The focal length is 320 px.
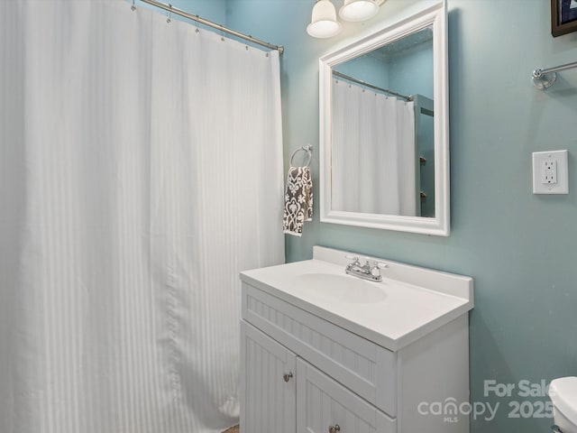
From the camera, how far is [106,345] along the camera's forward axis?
1369 mm

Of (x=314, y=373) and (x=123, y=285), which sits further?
(x=123, y=285)

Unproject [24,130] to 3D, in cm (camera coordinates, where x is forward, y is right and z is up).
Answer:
(117, -96, 31)

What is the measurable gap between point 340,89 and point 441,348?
1.21 metres

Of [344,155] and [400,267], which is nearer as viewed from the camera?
[400,267]

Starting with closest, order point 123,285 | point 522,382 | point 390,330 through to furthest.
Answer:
1. point 390,330
2. point 522,382
3. point 123,285

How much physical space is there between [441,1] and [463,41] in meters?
0.17

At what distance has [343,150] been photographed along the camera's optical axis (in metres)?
1.58

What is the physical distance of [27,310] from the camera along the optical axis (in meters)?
1.18

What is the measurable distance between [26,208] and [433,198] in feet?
4.92

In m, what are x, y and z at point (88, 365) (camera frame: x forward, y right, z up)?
(1.33, -0.83, -0.62)

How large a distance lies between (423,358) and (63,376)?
1344 mm

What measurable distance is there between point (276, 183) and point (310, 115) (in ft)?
1.40

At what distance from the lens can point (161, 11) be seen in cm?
207

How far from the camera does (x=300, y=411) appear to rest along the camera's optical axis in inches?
43.4

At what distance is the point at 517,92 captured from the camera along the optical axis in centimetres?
99

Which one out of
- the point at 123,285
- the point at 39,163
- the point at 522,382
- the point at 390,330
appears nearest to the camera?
the point at 390,330

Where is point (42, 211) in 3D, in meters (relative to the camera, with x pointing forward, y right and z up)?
(1.20, -0.93, 0.02)

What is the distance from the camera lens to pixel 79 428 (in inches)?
51.4

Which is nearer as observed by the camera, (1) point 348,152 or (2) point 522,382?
(2) point 522,382

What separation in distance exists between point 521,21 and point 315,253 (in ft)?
4.03

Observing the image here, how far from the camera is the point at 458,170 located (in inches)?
44.7

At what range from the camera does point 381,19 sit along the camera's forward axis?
53.4 inches
